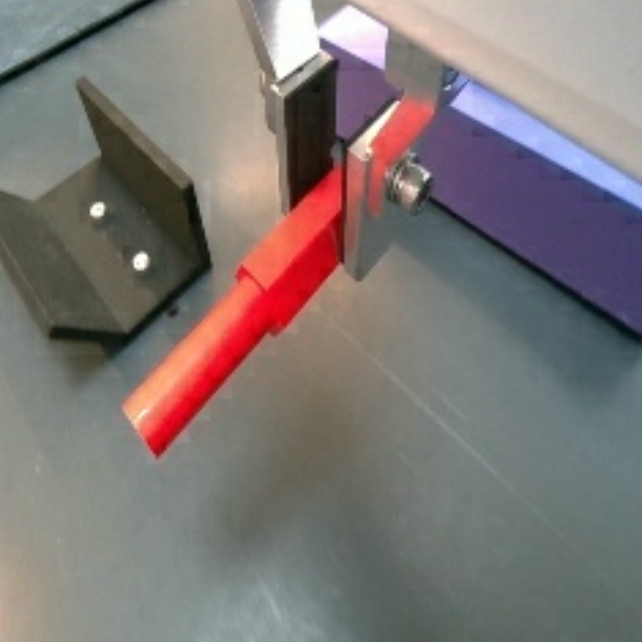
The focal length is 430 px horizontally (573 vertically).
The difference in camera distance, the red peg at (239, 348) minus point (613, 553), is -4.4cm.
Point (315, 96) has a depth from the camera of 13.6cm.
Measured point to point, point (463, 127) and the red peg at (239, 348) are 16.6cm apart.
